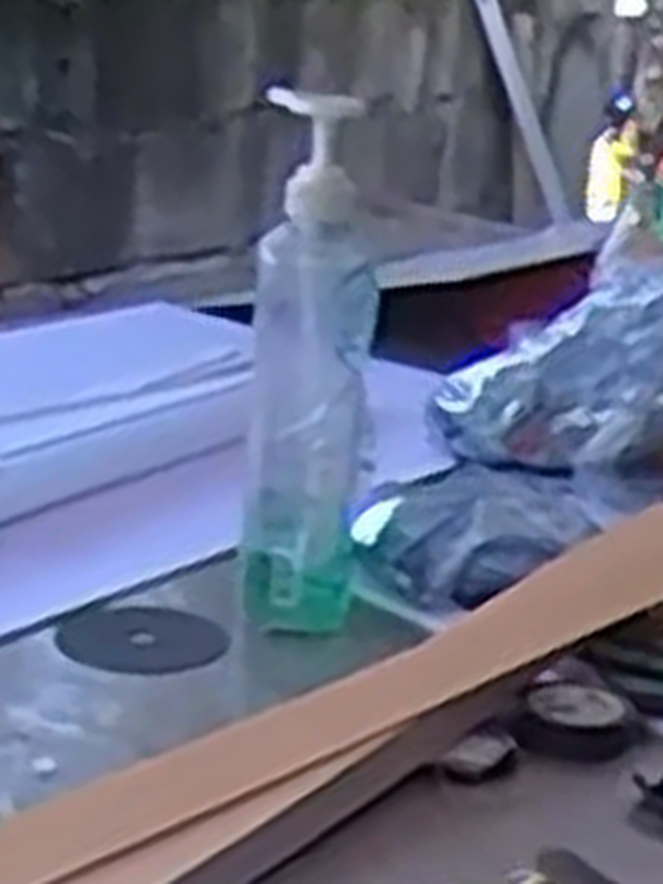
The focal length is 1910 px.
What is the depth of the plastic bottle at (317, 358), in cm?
100.9
